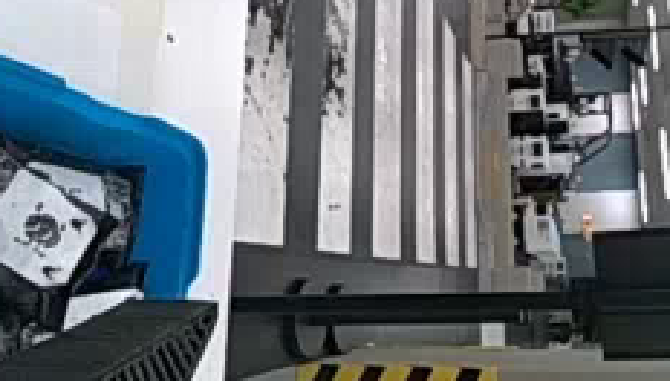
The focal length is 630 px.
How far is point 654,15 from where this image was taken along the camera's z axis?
7331 millimetres

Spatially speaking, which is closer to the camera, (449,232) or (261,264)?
(261,264)

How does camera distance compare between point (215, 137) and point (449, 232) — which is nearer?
point (215, 137)

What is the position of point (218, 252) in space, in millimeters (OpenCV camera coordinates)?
(-123, 66, 722)

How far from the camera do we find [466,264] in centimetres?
597.4

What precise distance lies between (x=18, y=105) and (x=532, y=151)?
28.639 ft

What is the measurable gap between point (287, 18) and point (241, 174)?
0.752 metres

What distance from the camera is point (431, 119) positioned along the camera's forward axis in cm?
484.2

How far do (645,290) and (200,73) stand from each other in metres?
1.268

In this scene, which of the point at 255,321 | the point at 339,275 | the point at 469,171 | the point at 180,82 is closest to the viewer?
the point at 180,82

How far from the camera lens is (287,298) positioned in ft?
6.065

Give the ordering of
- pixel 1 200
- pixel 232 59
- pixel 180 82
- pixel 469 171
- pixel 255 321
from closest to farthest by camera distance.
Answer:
pixel 1 200, pixel 180 82, pixel 232 59, pixel 255 321, pixel 469 171

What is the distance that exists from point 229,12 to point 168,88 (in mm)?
152

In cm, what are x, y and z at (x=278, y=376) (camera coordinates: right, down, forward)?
(-19.1, 67.5, 243.2)

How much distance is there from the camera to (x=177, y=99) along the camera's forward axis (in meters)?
0.660

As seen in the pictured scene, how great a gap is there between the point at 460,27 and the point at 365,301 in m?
4.968

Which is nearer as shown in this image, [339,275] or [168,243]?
[168,243]

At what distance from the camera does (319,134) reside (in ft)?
9.391

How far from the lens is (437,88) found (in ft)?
16.745

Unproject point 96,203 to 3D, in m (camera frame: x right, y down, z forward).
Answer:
(-0.176, 0.008, 0.512)

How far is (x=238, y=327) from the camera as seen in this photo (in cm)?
220.8

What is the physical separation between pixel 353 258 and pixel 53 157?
275.7 cm

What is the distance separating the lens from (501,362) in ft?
8.306
